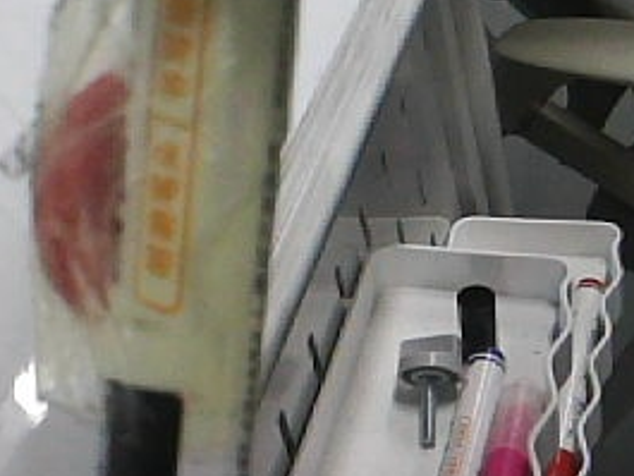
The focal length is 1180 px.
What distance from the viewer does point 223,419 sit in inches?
4.04

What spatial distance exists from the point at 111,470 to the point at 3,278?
0.16 metres

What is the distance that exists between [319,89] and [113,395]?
265mm

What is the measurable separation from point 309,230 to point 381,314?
0.690ft

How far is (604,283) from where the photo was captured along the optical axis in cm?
60.0

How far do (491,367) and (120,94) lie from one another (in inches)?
15.31

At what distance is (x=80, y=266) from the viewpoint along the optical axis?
104 mm

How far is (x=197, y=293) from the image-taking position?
3.96 inches

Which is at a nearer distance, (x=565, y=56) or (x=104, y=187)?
(x=104, y=187)

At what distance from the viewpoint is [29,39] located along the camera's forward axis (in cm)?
29.6

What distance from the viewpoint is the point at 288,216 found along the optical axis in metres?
0.32

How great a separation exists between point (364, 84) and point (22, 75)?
0.12 m

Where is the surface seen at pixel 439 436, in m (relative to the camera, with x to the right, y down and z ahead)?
(0.047, 0.078, 0.468)

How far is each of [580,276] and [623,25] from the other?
25.3 centimetres

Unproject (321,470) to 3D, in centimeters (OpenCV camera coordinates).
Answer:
(0.2, 9.1, 46.0)

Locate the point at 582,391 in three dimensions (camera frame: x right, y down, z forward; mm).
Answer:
(110, 65, 512)

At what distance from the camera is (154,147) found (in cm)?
9.9

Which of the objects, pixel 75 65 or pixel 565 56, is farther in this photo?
pixel 565 56

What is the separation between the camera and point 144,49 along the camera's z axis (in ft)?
0.32

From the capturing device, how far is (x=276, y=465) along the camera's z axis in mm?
444
